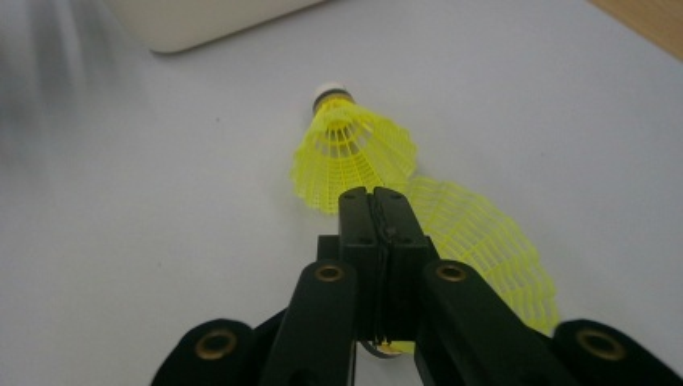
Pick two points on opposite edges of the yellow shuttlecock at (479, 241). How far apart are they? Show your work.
Real size ≈ 9.6 cm
Edges: (408, 183), (555, 302)
Size in the image = √((555 - 408)² + (302 - 183)²) = 189 px
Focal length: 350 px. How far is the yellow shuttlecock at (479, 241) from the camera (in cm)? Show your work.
Depth = focal length · real size / size in the image = 350 · 9.6 / 189 = 17.8 cm
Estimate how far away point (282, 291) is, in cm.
18.3
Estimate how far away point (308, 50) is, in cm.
26.6
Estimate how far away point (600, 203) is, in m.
0.195
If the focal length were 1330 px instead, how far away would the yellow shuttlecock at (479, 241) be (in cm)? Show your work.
Depth = focal length · real size / size in the image = 1330 · 9.6 / 189 = 67.6 cm
